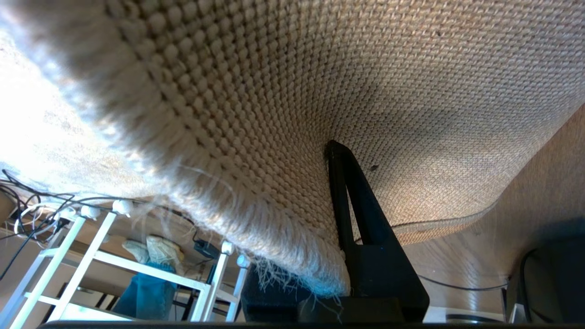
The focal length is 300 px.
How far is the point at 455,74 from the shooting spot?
113mm

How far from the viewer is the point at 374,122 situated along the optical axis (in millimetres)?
129

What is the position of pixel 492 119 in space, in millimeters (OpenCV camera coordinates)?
(90, -24, 132)

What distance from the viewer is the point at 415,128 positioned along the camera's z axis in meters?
0.132

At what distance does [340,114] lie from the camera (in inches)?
4.80

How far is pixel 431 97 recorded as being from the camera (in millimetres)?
120

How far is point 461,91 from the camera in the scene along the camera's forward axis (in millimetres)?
119

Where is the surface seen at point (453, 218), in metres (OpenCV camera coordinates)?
(0.105, 0.030, 0.192)

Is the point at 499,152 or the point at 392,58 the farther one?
the point at 499,152

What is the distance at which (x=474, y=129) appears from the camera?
0.135m

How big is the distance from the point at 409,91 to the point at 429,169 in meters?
0.053

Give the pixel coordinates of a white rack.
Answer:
(116, 260)

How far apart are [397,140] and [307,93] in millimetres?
54

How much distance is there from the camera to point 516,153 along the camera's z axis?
15.1cm

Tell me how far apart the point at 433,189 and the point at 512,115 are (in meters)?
0.054
